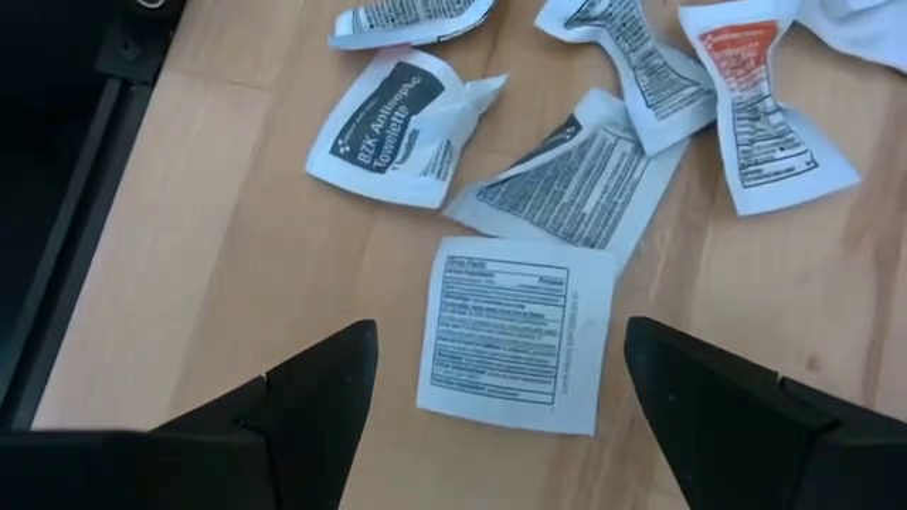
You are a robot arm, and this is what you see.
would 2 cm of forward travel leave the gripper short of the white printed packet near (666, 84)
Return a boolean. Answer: true
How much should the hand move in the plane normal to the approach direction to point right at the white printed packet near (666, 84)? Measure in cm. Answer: right by 4.7, up by 5.5
